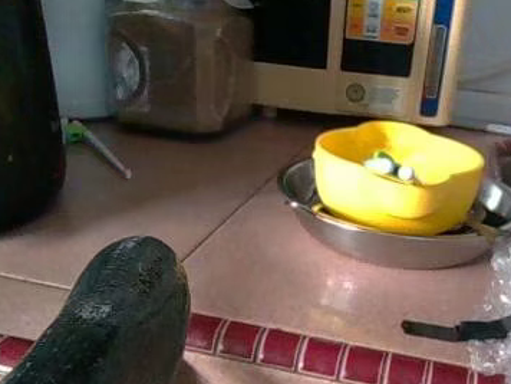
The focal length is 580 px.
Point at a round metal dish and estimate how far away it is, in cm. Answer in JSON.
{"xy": [454, 248], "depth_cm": 32.3}
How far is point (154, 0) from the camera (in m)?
0.48
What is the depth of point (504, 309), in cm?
27.9
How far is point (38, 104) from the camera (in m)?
0.34
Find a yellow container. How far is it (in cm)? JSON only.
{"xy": [431, 204], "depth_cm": 31.3}
